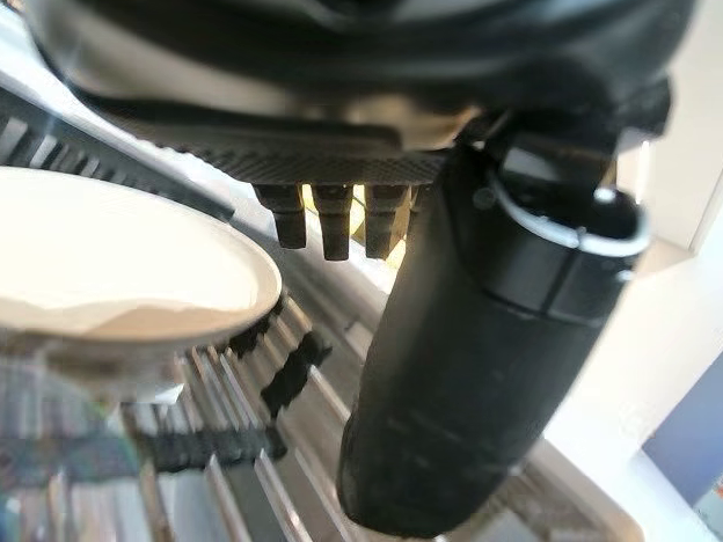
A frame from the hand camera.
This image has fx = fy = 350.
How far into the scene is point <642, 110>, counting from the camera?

5.3 cm.

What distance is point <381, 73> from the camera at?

5.0 cm.

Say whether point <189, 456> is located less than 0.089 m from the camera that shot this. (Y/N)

N.

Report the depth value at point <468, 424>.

6.0 cm.

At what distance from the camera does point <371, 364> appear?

7.3 cm.

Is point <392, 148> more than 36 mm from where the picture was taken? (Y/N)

Y.

